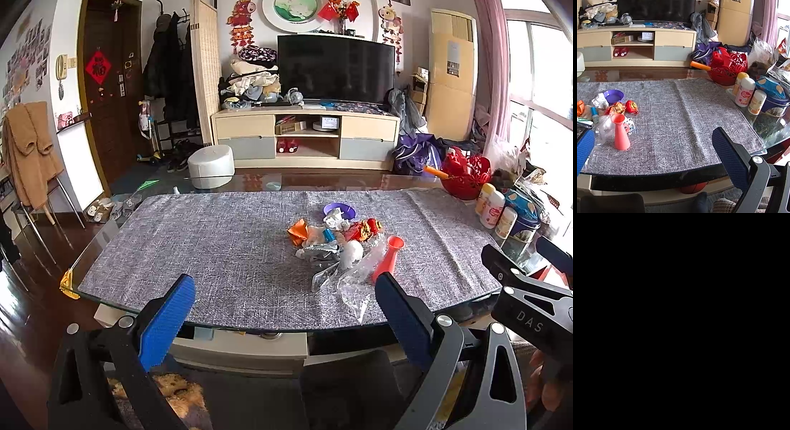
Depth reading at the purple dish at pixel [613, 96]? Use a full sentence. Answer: The depth of the purple dish at pixel [613, 96] is 45.9 cm.
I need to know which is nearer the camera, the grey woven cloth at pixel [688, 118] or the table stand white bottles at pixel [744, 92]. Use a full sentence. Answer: When the grey woven cloth at pixel [688, 118] and the table stand white bottles at pixel [744, 92] are compared by distance to the camera, the closer is the grey woven cloth.
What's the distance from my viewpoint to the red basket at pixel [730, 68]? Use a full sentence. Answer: The image puts the red basket at pixel [730, 68] at a depth of 58.6 cm.
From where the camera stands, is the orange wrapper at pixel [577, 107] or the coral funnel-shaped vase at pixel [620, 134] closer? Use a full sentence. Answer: Looking at the orange wrapper at pixel [577, 107] and the coral funnel-shaped vase at pixel [620, 134], what sits nearer the lens is the coral funnel-shaped vase.
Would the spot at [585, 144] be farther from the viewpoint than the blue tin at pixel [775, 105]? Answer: No.
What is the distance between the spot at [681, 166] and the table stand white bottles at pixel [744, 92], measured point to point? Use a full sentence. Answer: The straight-line distance between the spot at [681, 166] and the table stand white bottles at pixel [744, 92] is 35.1 cm.
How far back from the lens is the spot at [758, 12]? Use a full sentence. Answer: From where the picture was taken, the spot at [758, 12] is about 153.2 cm away.
